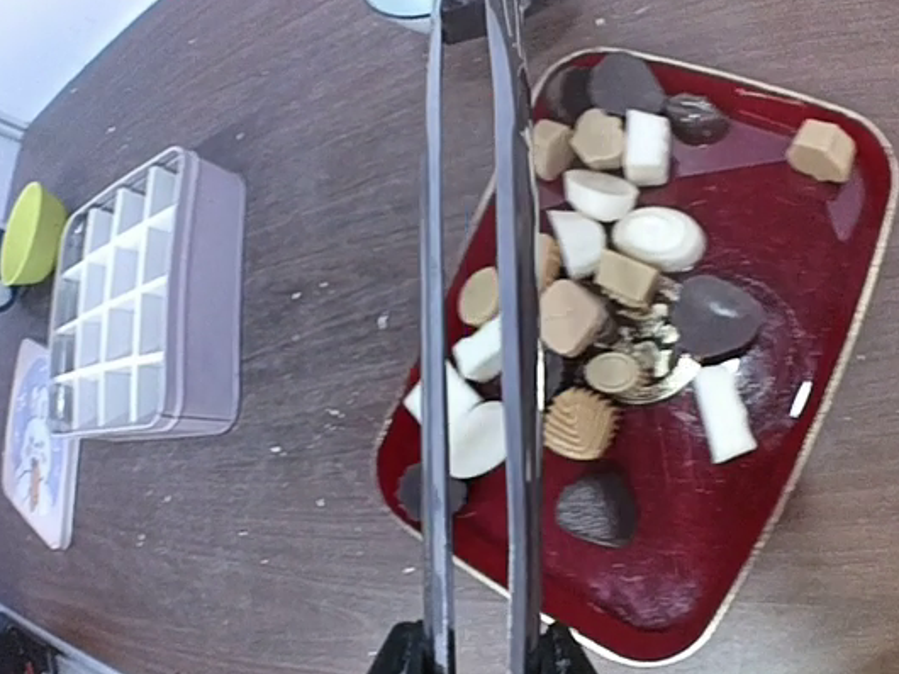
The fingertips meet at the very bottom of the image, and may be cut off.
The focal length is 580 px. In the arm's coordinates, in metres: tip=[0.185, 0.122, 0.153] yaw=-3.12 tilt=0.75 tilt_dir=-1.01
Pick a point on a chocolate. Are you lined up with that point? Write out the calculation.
Chocolate: at (570, 316)
Spot straight below the gripper: (633, 535)
Error right in the picture ≈ -0.017 m
Error up in the picture ≈ 0.087 m
Picture right, in the arm's axes = (cos(yaw), sin(yaw)) = (cos(-3.12), sin(-3.12)) = (-1.000, -0.022)
Picture up, in the arm's axes = (-sin(yaw), cos(yaw)) = (0.022, -1.000)
Move = error right × picture right + error up × picture up = -0.017 × (-1.000, -0.022) + 0.087 × (0.022, -1.000) = (0.019, -0.087) m
Target = tip + move = (0.185, 0.122) + (0.019, -0.087) = (0.204, 0.035) m
Distance to move = √(0.019² + (-0.087)²) = 0.089 m
Lined up (within 0.02 m)? 0.089 ≥ 0.02, so no
